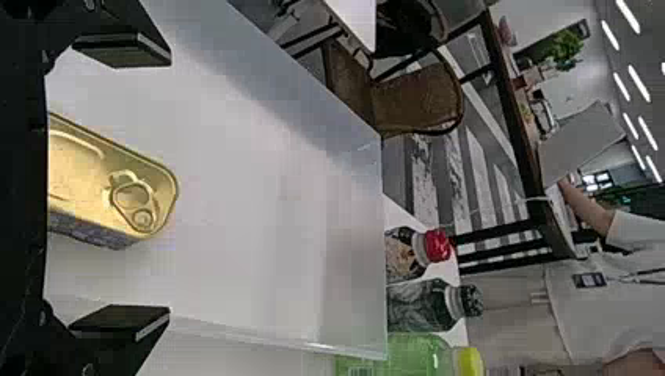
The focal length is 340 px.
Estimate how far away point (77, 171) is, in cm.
20.3
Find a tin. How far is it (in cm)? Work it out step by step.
Pixel: (112, 187)
Edges: (75, 237), (118, 145)
Apparent size = √((118 - 75)² + (237 - 145)²) = 102 px
True size ≈ 6.8 cm
Distance = focal length × true size / apparent size = 340 × 6.8 / 102 = 22.7 cm
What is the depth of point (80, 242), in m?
0.239
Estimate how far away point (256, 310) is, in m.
0.327
